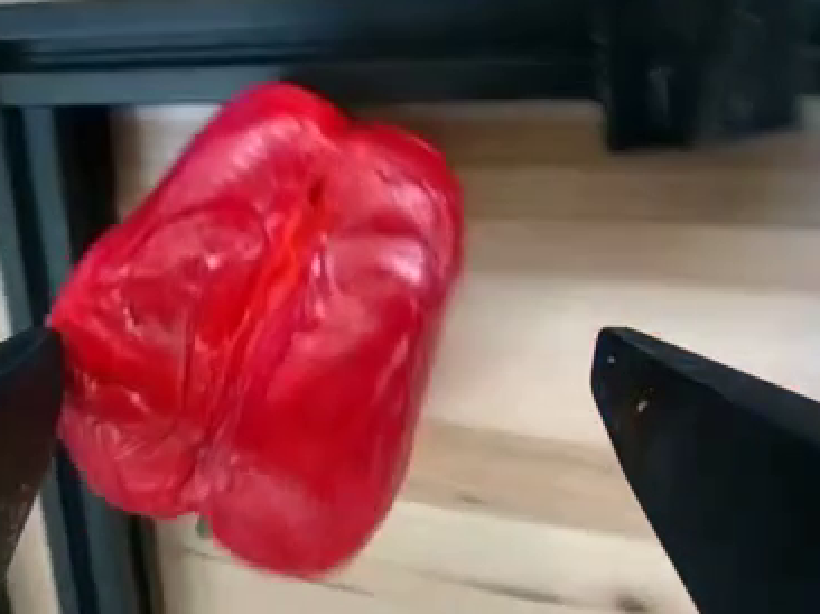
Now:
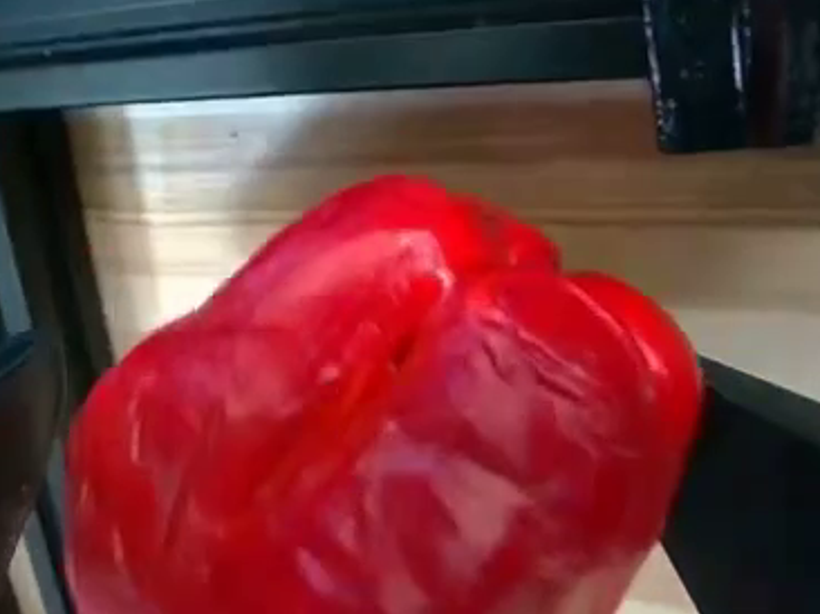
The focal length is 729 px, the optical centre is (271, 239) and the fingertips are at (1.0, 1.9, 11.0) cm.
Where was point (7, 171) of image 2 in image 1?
[68, 160]
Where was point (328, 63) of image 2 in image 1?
[346, 79]
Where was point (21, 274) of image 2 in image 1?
[72, 254]
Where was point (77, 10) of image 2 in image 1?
[141, 26]
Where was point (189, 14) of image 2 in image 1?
[235, 36]
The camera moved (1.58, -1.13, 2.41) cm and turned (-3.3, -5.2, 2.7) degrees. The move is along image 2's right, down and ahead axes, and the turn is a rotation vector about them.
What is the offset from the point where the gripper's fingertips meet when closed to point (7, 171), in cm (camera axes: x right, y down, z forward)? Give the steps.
Match in image 1: (68, 160)
Lens distortion: small
With the camera's turn undone = (68, 160) rotated by (3.3, 5.2, -2.7) degrees = (132, 127)
Disparity in x = 132 − 7 = 125 px
Pixels from centre = 132 − 271 = -139 px
Depth = (focal length × move right − pixels from centre × move ahead) / disparity = (729 × 1.58 − (-139) × 2.41) / 125 = (1151.82 − (-334.99)) / 125 = 1486.81 / 125 = 11.9 cm
Right of the camera = (x − centre x) × depth / focal length = (7 − 271) × 11.9 / 729 = -4.3 cm
Down from the camera = (y − centre y) × depth / focal length = (171 − 239) × 11.9 / 729 = -1.1 cm
Offset = (right, down, depth) − fingertips = (-4.3, -1.1, 11.9) − (1.0, 1.9, 11.0) = (-5.3, -3.0, 0.9) cm
If I closed now, would that point be between the fingertips? no
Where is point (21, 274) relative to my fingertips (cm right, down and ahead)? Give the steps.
Match in image 1: (72, 254)
Lens distortion: small
With the camera's turn undone = (72, 254) rotated by (3.3, 5.2, -2.7) degrees = (141, 220)
Disparity in x = 141 − 21 = 120 px
Pixels from centre = 141 − 271 = -130 px
Depth = (focal length × move right − pixels from centre × move ahead) / disparity = (729 × 1.58 − (-130) × 2.41) / 120 = (1151.82 − (-313.3)) / 120 = 1465.12 / 120 = 12.2 cm
Right of the camera = (x − centre x) × depth / focal length = (21 − 271) × 12.2 / 729 = -4.2 cm
Down from the camera = (y − centre y) × depth / focal length = (274 − 239) × 12.2 / 729 = 0.6 cm
Offset = (right, down, depth) − fingertips = (-4.2, 0.6, 12.2) − (1.0, 1.9, 11.0) = (-5.2, -1.3, 1.2) cm
If I closed now, would that point be between the fingertips? no
